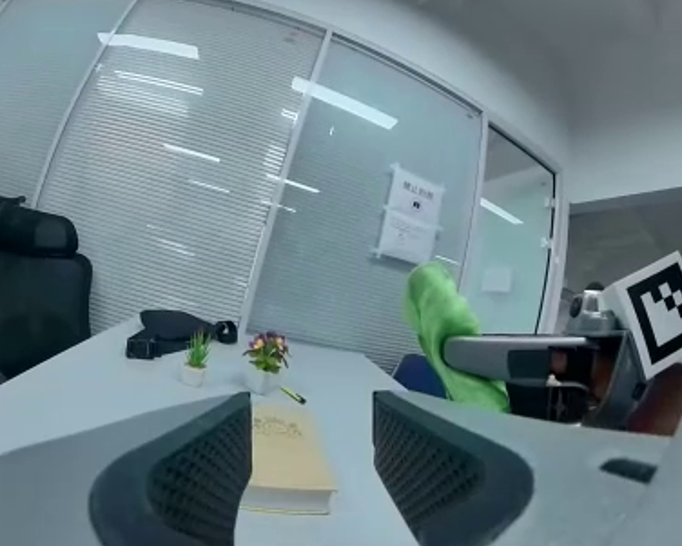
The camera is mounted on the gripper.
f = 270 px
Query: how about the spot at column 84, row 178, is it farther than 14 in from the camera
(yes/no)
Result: yes
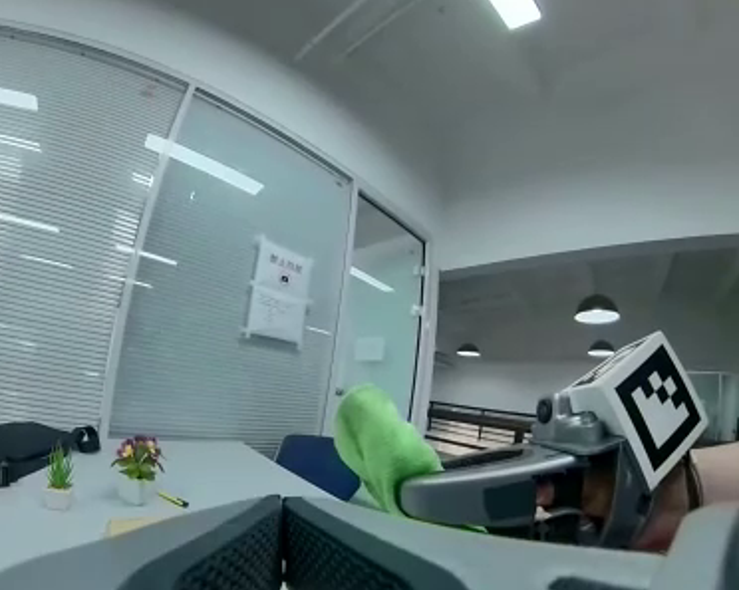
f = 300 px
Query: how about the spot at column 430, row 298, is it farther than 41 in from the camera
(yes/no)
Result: yes
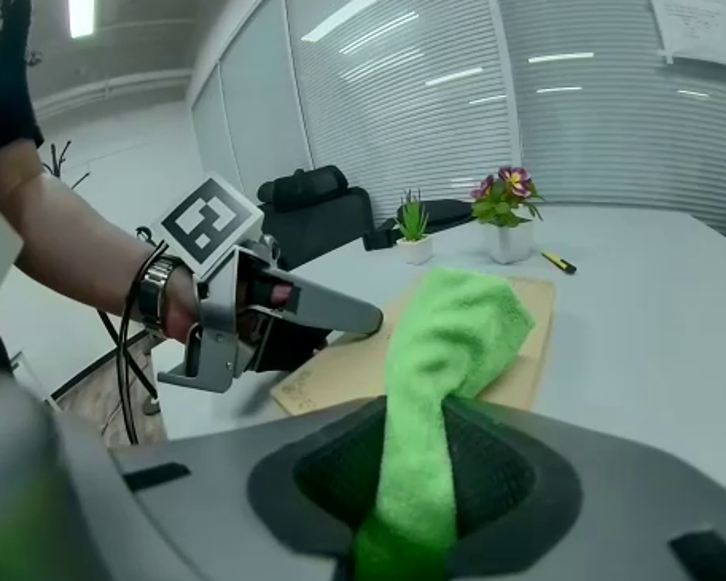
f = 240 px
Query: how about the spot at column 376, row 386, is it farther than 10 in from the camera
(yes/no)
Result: no
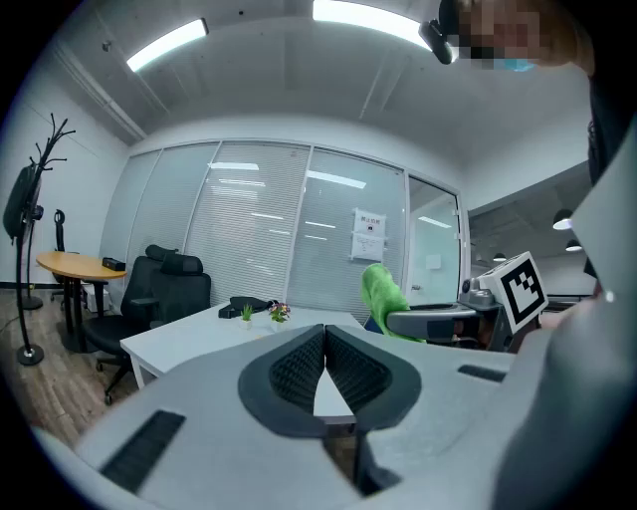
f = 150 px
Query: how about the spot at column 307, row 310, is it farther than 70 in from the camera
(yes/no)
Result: no
